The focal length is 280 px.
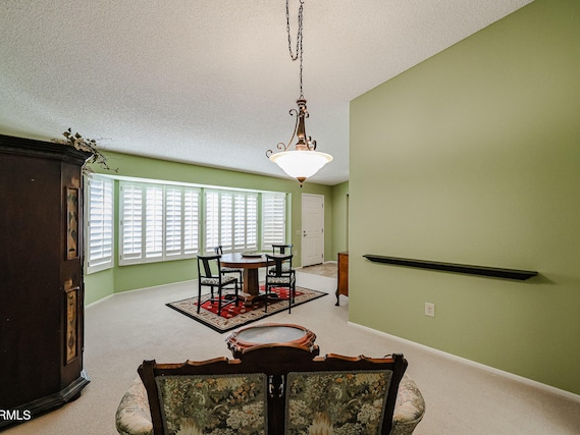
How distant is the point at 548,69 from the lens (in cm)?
220

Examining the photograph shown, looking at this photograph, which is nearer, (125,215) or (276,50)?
(276,50)

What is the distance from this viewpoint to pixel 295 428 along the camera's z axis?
1030 millimetres

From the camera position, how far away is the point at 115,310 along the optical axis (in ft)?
13.3

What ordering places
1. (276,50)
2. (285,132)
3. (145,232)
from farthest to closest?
1. (145,232)
2. (285,132)
3. (276,50)

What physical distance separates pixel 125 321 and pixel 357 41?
4.22 meters

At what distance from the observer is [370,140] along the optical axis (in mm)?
3370

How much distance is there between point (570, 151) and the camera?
2.12 meters

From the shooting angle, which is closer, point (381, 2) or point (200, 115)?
point (381, 2)

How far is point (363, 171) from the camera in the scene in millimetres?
3438

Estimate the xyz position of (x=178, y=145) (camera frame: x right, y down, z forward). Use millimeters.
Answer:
(-1819, -1180, 4452)

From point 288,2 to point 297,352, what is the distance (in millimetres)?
2244

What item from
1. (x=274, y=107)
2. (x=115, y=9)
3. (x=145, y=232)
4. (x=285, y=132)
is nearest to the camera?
(x=115, y=9)

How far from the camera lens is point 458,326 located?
8.70 feet

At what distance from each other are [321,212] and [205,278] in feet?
16.3

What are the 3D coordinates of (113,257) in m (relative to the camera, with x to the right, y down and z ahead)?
(-3.12, 0.70, 4.79)

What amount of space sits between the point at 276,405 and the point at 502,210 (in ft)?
8.07

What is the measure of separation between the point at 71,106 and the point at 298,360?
3760 mm

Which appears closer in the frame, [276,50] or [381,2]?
[381,2]

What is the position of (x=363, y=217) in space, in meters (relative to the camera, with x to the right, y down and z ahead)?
(0.91, 0.00, 3.45)

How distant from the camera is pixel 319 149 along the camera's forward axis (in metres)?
5.04

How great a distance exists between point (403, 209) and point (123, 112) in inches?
138

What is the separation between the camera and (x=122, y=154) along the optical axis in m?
4.63
